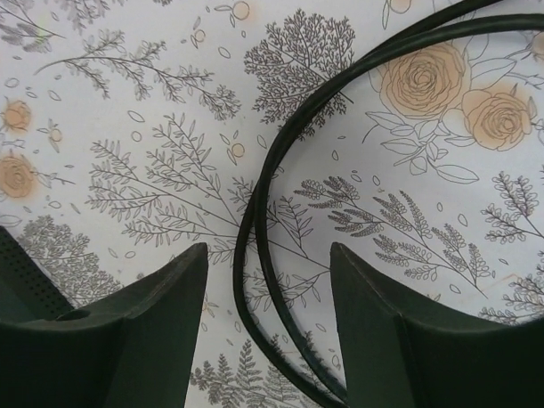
How far from the camera would you say the surface at (404, 112) is?
=> 174 millimetres
What is the distance between the camera and the surface at (276, 17)?
=> 179 millimetres
Check whether the distance from the camera to the surface at (371, 108) is below 90 millimetres. Write 1 for yes and 0 for no.
=> 0
Find the distance between the surface at (280, 150) and the camera.
=> 184 millimetres
Which of these two is further from the camera: the surface at (74, 241), the surface at (478, 195)?
=> the surface at (74, 241)
Could you check if the surface at (302, 86) is closer to the camera than 250 millimetres? Write 1 for yes and 0 for no.
=> 1
